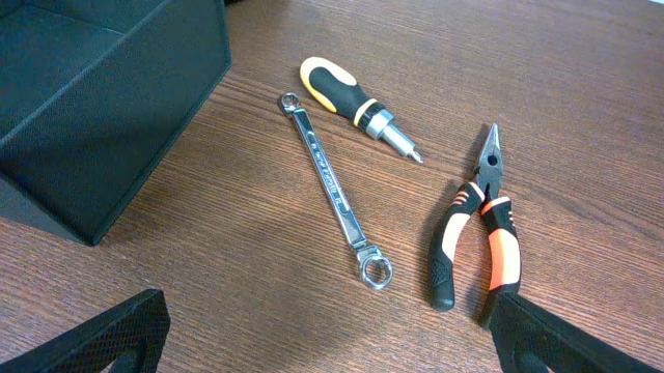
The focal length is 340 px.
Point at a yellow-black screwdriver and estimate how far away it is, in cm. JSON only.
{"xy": [333, 86], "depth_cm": 25.2}
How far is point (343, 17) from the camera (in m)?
0.354
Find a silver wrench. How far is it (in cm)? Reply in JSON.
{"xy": [367, 252], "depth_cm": 20.4}
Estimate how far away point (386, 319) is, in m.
0.189
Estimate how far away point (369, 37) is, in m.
0.339
